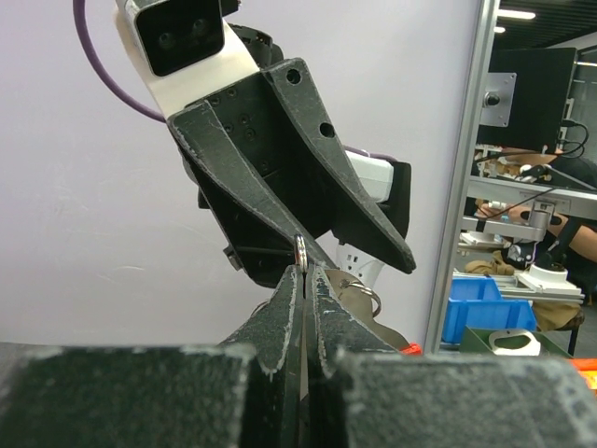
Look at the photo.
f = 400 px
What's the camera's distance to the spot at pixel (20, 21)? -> 75.5 cm.
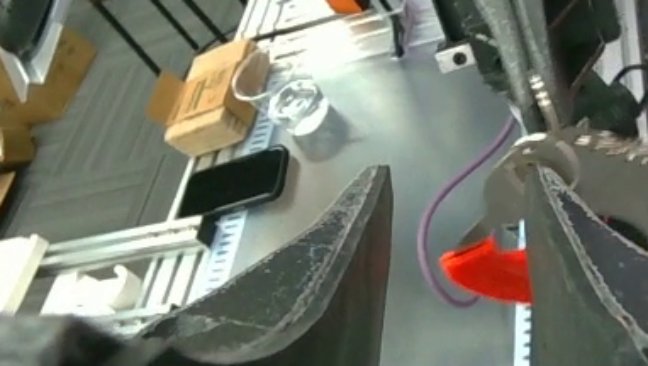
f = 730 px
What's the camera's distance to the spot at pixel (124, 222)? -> 240.5 cm.
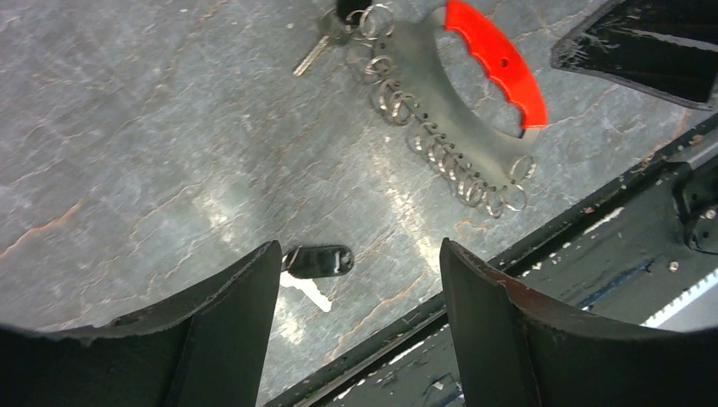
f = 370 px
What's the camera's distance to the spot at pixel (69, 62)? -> 20.8 cm.
